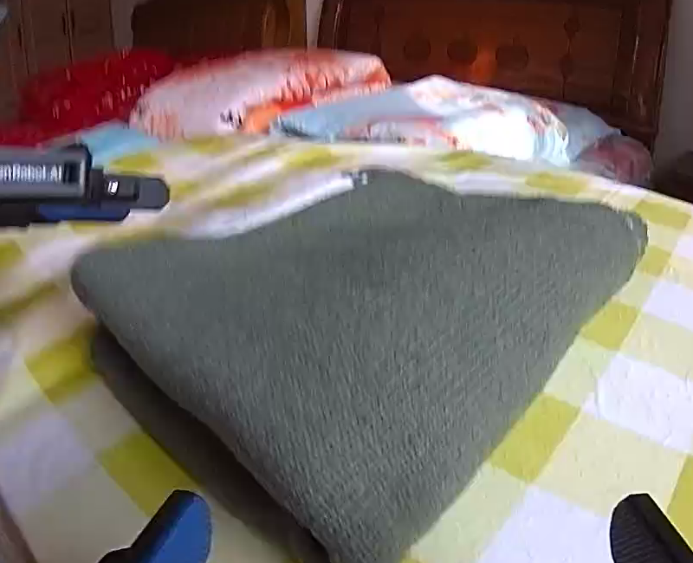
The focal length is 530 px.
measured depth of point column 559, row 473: 199 millimetres
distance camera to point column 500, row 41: 1746 millimetres
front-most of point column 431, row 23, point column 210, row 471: point column 210, row 471
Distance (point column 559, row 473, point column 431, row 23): 2055 millimetres
